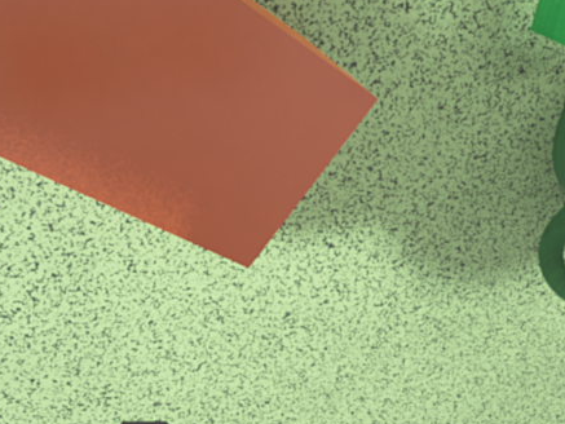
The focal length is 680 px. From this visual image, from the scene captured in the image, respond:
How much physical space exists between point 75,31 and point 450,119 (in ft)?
0.52

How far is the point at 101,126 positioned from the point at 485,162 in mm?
173

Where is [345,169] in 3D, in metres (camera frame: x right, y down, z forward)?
(0.024, -0.016, 0.256)

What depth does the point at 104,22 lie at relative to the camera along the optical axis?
14.7cm

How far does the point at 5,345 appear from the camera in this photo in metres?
0.24

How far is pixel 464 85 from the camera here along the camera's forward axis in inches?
10.00

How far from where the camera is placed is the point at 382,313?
0.30 m

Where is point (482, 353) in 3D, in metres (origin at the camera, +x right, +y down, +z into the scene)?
(0.101, 0.071, 0.341)

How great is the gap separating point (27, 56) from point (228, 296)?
144 millimetres

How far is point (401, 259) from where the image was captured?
28.9cm

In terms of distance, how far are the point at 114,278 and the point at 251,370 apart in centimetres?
8.1

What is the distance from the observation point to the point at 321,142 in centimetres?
18.1

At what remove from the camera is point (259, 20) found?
0.519 feet

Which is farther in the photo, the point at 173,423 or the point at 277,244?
the point at 173,423

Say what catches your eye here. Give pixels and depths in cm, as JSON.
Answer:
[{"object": "block", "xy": [119, 91], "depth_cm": 15.6}]

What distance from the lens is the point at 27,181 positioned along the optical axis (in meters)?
0.22
